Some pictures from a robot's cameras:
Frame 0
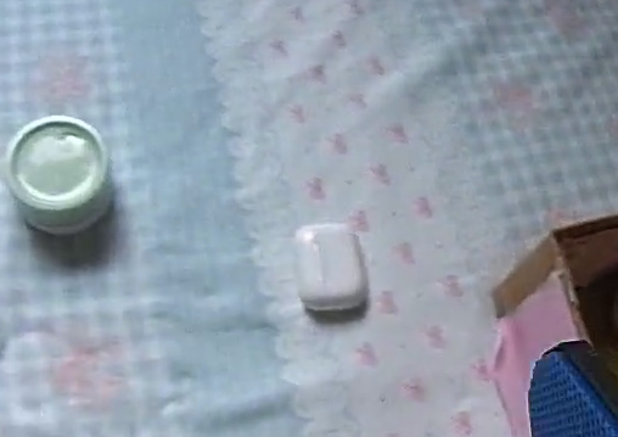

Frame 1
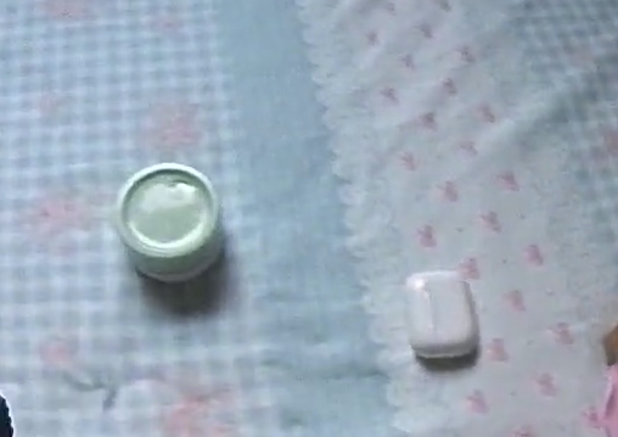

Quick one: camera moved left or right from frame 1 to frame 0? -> Right
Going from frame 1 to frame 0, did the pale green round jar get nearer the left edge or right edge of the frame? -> Left edge
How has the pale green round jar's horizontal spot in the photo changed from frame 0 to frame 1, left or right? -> Right
